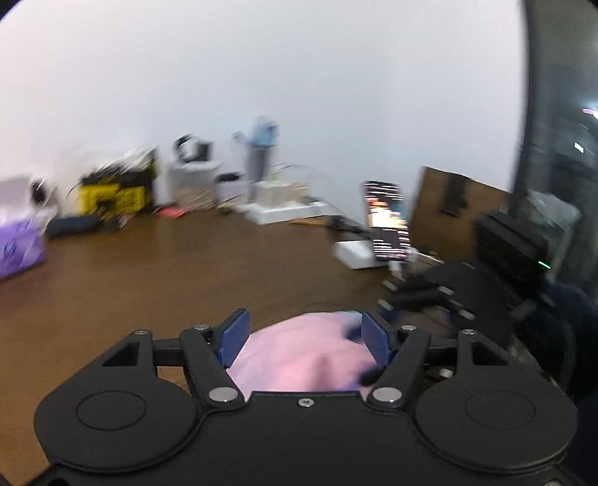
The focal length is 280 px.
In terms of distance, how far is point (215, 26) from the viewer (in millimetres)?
560

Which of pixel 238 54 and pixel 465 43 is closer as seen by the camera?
pixel 238 54

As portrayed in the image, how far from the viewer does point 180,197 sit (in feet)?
2.100

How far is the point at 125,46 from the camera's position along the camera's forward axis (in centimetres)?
44.3

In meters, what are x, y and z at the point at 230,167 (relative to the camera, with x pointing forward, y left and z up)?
(0.780, 0.220, 0.230)

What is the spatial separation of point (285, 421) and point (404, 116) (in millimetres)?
1297

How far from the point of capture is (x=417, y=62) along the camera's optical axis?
1.043m

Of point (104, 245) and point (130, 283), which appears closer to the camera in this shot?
point (130, 283)

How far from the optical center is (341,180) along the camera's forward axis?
107.7 centimetres

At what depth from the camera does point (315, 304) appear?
36.0cm

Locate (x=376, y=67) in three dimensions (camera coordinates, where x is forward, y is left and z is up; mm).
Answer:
(967, -298, 741)

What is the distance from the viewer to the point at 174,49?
529 millimetres

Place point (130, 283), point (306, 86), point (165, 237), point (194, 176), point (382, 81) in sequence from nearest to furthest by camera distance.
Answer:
point (130, 283)
point (165, 237)
point (194, 176)
point (306, 86)
point (382, 81)

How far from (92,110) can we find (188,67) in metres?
0.274

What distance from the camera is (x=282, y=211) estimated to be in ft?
2.147

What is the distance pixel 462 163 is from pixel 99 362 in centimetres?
126.3

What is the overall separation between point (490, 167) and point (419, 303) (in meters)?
1.026

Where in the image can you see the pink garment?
[299,355]
